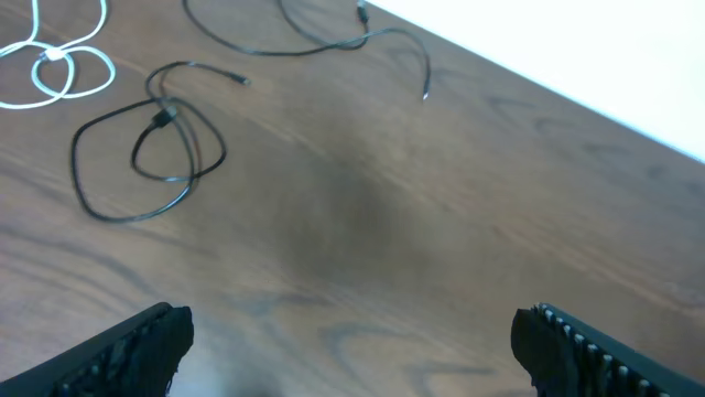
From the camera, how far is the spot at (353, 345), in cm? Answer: About 40.3 centimetres
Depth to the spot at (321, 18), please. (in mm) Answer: About 610 millimetres
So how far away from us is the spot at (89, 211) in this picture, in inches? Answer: About 15.6 inches
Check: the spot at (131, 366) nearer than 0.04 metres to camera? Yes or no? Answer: No
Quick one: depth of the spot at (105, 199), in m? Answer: About 0.404 metres
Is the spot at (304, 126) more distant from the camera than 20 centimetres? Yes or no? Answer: Yes
